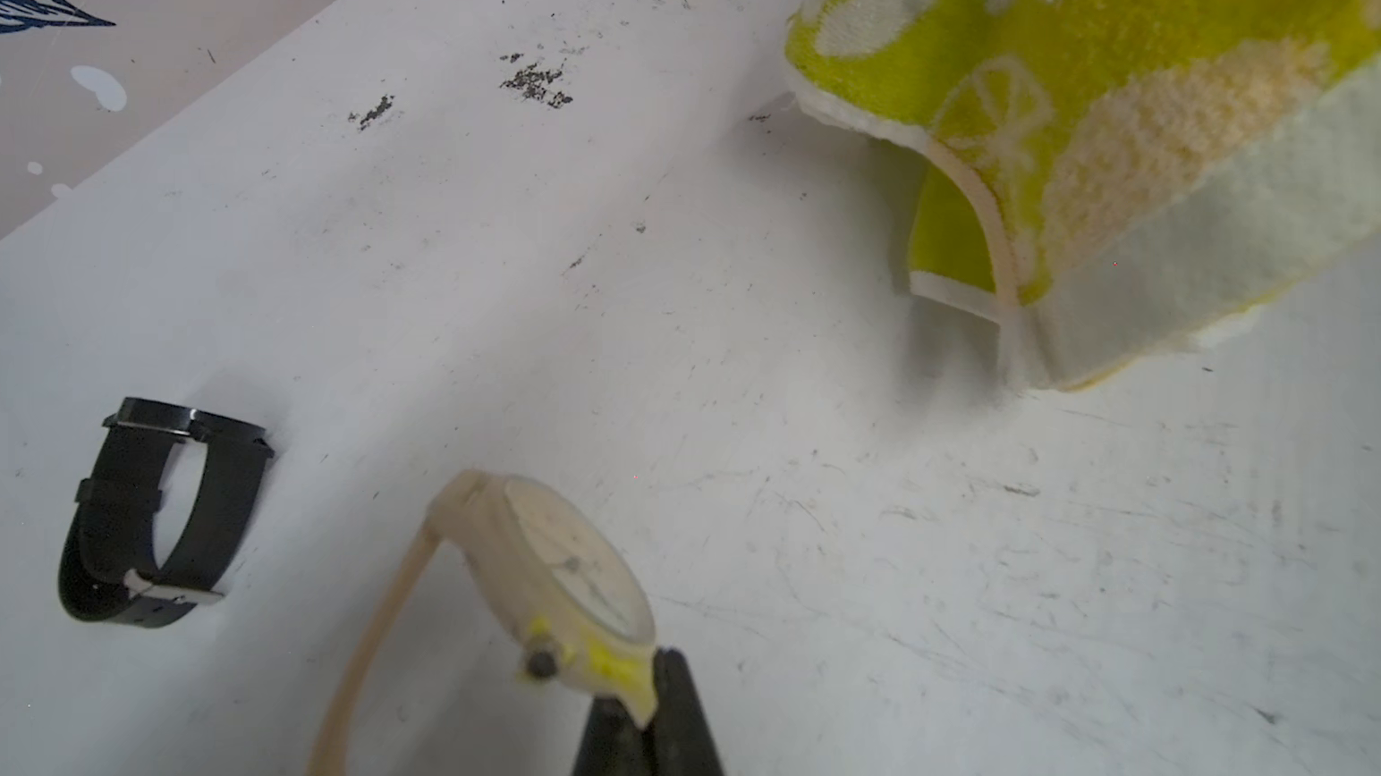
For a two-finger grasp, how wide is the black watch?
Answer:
0.053 meters.
